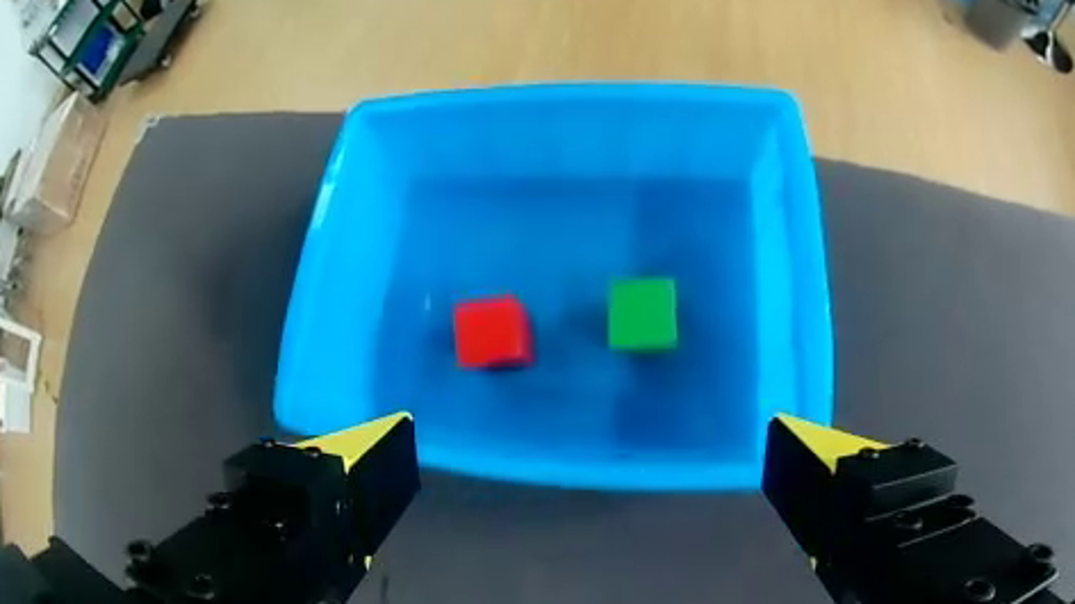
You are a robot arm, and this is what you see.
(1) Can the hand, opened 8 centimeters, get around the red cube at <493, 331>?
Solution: yes
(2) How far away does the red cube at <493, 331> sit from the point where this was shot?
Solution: 218 millimeters
